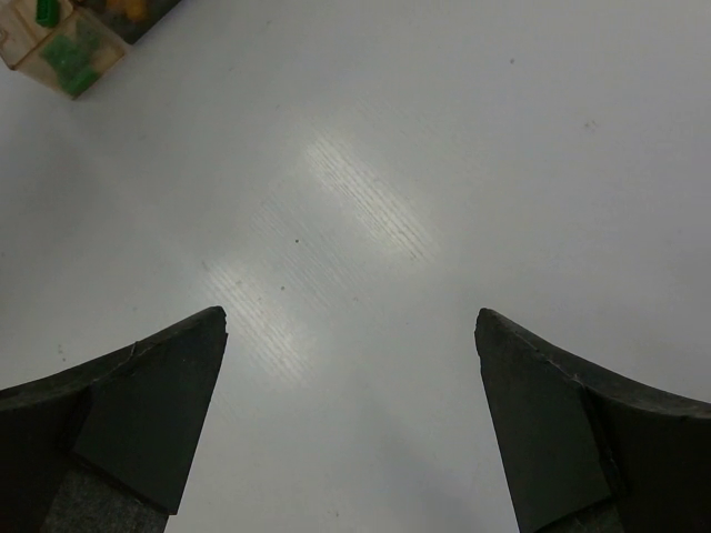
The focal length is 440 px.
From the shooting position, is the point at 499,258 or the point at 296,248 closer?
the point at 499,258

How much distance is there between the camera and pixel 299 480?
13.68 inches

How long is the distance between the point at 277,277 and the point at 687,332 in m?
0.316

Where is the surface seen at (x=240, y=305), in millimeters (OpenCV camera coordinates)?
(-107, 36, 375)

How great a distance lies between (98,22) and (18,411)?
450 millimetres

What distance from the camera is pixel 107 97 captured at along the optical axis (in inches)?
16.87

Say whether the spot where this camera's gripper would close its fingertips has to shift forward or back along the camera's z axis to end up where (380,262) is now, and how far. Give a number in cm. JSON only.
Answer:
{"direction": "forward", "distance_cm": 20.9}

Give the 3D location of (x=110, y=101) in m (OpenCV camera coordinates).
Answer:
(-0.251, -0.161, 0.427)

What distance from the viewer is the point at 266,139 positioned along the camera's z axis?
0.391 metres

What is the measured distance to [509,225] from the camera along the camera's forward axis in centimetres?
34.4

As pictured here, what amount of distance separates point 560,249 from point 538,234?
0.065 ft

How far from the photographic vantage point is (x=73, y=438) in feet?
0.241

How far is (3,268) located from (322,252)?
324mm

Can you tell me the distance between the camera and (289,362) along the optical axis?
1.186ft

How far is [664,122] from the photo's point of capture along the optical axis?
13.13 inches

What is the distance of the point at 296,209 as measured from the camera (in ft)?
1.238

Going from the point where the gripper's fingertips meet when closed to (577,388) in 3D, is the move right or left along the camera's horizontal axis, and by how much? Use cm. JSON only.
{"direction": "right", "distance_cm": 4.5}

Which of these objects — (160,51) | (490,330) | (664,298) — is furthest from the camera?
(160,51)

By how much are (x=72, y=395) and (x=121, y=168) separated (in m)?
0.402

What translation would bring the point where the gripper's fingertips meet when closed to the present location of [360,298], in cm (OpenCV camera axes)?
(0.2, 0.9, 20.8)

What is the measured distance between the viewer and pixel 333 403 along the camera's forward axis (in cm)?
35.1

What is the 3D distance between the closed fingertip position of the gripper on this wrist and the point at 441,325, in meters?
0.207

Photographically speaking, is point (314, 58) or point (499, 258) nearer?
point (499, 258)

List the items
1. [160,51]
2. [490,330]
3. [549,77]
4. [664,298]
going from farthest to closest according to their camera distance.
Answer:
[160,51], [549,77], [664,298], [490,330]

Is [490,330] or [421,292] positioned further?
[421,292]

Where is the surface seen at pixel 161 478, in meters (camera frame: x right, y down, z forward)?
(-0.049, 0.052, 0.104)
